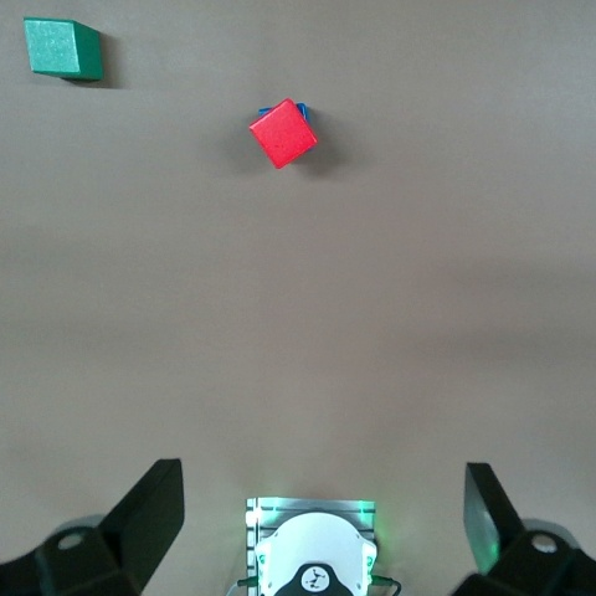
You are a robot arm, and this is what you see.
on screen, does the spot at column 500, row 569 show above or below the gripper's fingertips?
Below
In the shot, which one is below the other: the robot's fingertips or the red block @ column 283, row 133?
The robot's fingertips
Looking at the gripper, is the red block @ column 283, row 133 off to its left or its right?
Left
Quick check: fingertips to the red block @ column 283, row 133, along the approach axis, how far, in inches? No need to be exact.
13in
